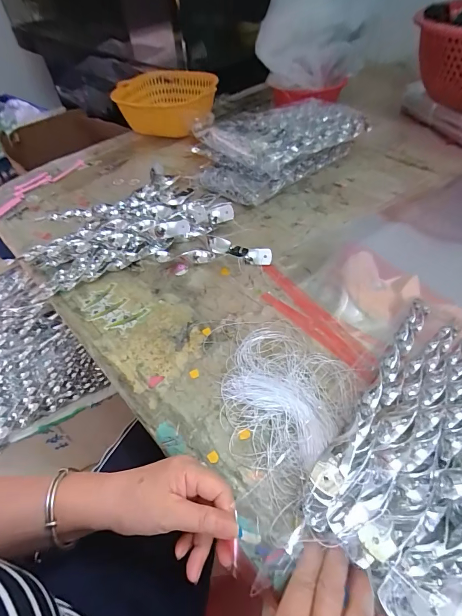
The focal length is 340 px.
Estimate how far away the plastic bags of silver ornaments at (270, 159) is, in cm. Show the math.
Opposite edges: (206, 157), (369, 127)
True size ~ 32.8 cm
Size in the image = sqrt((369 - 206)**2 + (157 - 127)**2) = 166 px
Depth = focal length * true size / size in the image = 340 * 32.8 / 166 = 67.2 cm
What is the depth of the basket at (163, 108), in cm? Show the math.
Opposite edges: (110, 95), (215, 95)
True size ~ 26.0 cm
Size in the image = 215 - 110 = 105 px
Depth = focal length * true size / size in the image = 340 * 26.0 / 105 = 84.2 cm
